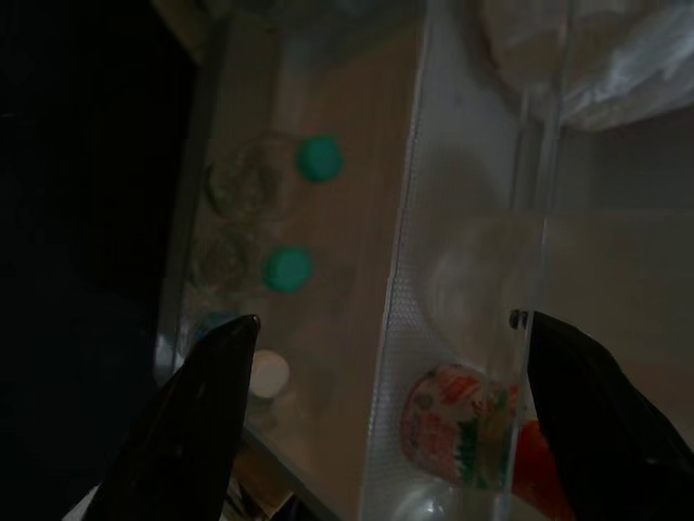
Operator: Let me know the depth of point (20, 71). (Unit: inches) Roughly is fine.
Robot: Roughly 16 in from the viewpoint.
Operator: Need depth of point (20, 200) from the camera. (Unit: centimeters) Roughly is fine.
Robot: 40 cm or so.
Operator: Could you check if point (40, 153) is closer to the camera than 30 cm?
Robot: no
